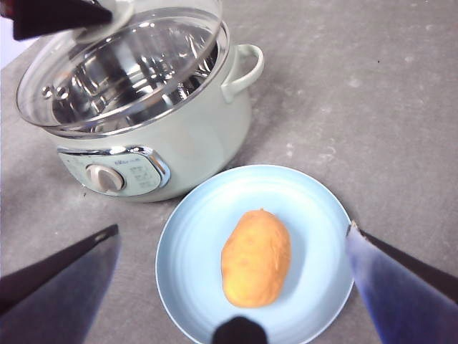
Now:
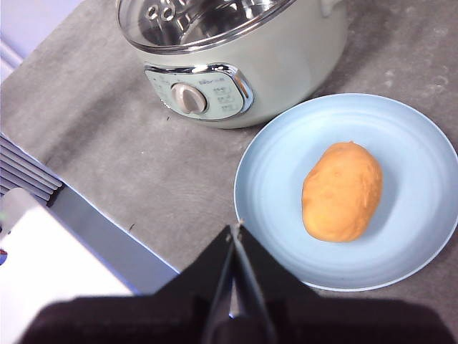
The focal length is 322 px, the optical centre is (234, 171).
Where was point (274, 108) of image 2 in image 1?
[191, 181]
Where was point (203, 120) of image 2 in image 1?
[121, 196]
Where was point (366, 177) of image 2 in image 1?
[275, 242]
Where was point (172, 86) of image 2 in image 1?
[86, 167]
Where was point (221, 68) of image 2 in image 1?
[136, 149]
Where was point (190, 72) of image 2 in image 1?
[105, 154]
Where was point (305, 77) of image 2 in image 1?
[217, 153]
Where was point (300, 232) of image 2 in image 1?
[223, 302]
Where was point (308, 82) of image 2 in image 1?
[220, 157]
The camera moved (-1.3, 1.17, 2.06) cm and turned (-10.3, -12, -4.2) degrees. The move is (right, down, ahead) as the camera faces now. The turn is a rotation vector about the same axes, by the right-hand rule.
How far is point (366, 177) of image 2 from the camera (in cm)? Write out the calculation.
In image 1: (275, 242)
Lens distortion: small
Without the rotation = (275, 242) rotated by (10.3, 12, 4.2) degrees = (341, 190)
Parallax in x = 341 - 366 = -25 px
Pixels from centre = 341 - 234 = 107 px
Depth = (focal length × move right - pixels from centre × move ahead) / parallax = (322 × (-1.3) - 107 × 2.06) / (-25) = (-418.6 - 220.42) / (-25) = -639.02 / (-25) = 25.6 cm
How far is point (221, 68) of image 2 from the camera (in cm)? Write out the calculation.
In image 1: (136, 149)
Lens distortion: small
Without the rotation = (136, 149) rotated by (10.3, 12, 4.2) degrees = (208, 87)
Parallax in y = 87 - 68 = 19 px
Pixels from centre = 87 - 171 = -84 px
Depth = (focal length × move down - pixels from centre × move ahead) / parallax = (322 × 1.17 - (-84) × 2.06) / 19 = (376.74 - (-173.04)) / 19 = 549.78 / 19 = 28.9 cm
